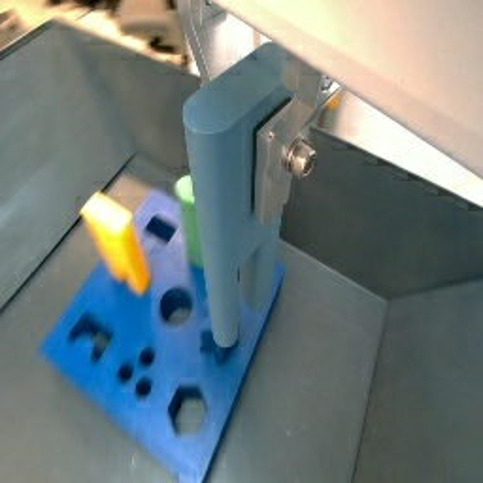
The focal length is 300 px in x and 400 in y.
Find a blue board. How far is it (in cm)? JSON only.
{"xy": [148, 368], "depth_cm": 34.3}
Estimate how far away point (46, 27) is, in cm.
48.8
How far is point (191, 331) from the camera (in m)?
0.365
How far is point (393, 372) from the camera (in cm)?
37.2
